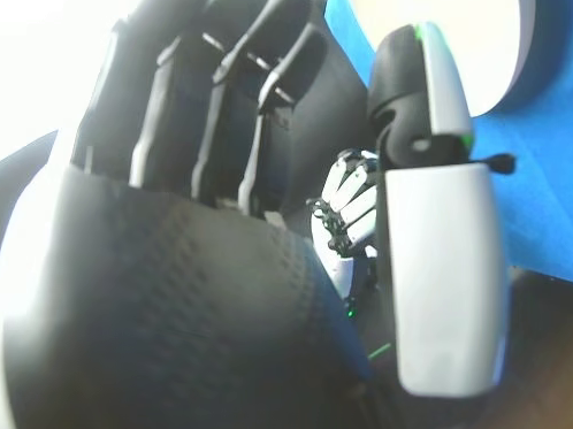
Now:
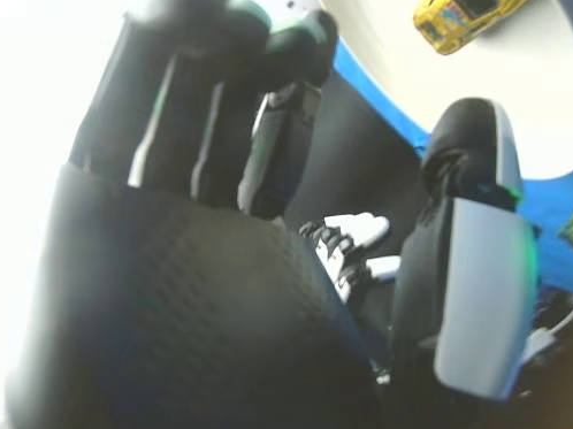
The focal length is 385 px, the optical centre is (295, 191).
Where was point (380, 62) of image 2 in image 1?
[370, 5]
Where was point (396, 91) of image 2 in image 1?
[379, 33]
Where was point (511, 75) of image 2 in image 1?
[470, 22]
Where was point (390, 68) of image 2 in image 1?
[378, 12]
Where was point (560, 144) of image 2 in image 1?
[495, 77]
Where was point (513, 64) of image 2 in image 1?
[473, 12]
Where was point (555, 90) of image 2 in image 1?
[498, 33]
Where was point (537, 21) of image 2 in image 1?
out of view
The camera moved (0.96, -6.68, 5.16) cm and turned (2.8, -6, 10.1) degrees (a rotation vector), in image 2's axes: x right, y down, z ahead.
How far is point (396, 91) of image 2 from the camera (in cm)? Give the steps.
Same point in image 1: (379, 33)
Lens distortion: small
With the camera's turn undone = (379, 33) rotated by (-2.8, 6, -10.1) degrees = (392, 35)
Parallax in y = 35 - 91 = -56 px
Pixels from centre = 35 - 191 = -156 px
Depth = (focal length * move down - pixels from centre * move ahead) / parallax = (385 * (-6.68) - (-156) * 5.16) / (-56) = (-2571.8 - (-804.96)) / (-56) = -1766.84 / (-56) = 31.6 cm
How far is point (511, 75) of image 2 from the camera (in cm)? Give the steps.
Same point in image 1: (470, 22)
Lens distortion: small
With the camera's turn undone = (470, 22) rotated by (-2.8, 6, -10.1) degrees = (484, 4)
Parallax in y = 4 - 75 = -71 px
Pixels from centre = 4 - 191 = -187 px
Depth = (focal length * move down - pixels from centre * move ahead) / parallax = (385 * (-6.68) - (-187) * 5.16) / (-71) = (-2571.8 - (-964.92)) / (-71) = -1606.88 / (-71) = 22.6 cm
